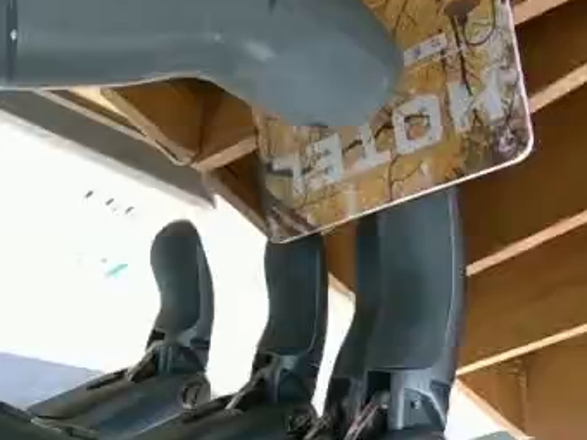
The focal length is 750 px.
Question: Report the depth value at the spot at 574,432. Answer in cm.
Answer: about 17.2 centimetres

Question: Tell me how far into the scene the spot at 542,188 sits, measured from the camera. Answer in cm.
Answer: about 14.7 centimetres

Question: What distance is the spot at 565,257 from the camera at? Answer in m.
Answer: about 0.163 metres

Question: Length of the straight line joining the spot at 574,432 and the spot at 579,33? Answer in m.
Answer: about 0.099 metres

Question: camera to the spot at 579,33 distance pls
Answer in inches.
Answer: about 4.7 inches

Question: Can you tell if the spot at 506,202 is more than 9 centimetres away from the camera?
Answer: yep

